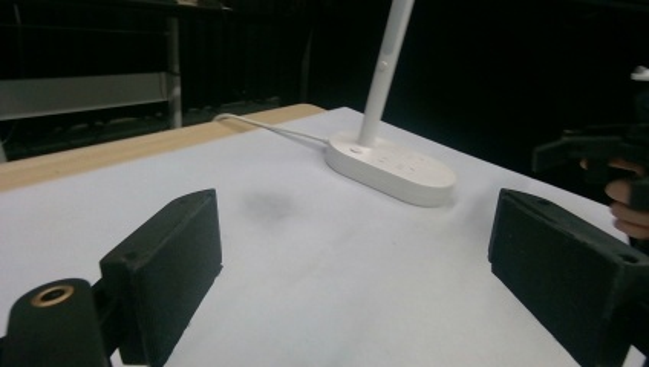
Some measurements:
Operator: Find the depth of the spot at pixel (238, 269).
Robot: Roughly 264 mm.
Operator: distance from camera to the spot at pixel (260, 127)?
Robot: Roughly 537 mm.
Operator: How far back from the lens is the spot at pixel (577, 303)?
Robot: Roughly 70 mm.
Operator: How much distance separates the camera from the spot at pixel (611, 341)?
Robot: Roughly 65 mm.
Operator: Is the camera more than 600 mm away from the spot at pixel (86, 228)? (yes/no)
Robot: No.
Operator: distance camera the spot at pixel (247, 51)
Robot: Roughly 2469 mm.
